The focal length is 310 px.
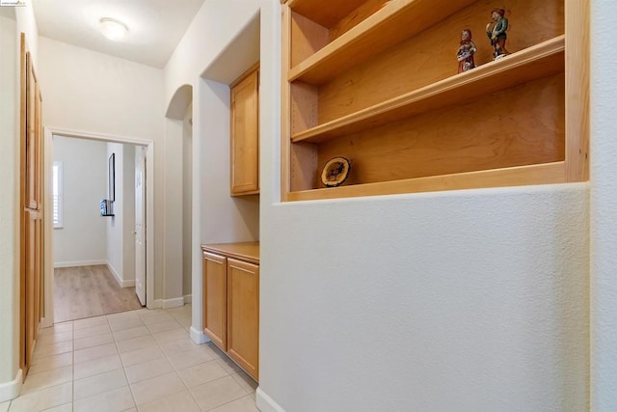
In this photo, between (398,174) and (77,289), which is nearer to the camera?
(398,174)

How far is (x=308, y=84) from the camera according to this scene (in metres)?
1.80

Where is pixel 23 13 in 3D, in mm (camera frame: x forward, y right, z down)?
(2148, -1965, -1330)

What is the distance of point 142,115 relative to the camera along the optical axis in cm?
366

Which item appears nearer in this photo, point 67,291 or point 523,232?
point 523,232

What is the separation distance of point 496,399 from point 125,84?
13.9 feet

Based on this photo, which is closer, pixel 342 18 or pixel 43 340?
pixel 342 18

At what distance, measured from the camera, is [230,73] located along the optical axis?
269 centimetres

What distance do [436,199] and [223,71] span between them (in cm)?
231

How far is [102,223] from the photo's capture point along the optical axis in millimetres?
6754

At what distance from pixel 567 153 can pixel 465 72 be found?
39cm

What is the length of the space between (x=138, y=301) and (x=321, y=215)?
11.8ft

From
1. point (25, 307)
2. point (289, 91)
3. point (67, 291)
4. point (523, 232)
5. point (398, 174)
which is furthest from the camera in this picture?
point (67, 291)

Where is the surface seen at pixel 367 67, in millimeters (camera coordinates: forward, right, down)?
(1565, 298, -698)

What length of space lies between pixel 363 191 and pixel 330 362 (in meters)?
0.75

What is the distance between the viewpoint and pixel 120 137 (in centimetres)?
352

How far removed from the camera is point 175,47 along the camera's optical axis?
333 centimetres

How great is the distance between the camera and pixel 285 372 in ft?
5.33

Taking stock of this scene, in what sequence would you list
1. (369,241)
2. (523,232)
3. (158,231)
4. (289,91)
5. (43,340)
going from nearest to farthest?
1. (523,232)
2. (369,241)
3. (289,91)
4. (43,340)
5. (158,231)

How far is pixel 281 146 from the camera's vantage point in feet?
5.68

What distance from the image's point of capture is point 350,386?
125cm

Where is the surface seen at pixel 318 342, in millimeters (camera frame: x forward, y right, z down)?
(1416, 46, 618)

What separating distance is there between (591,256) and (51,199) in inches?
159
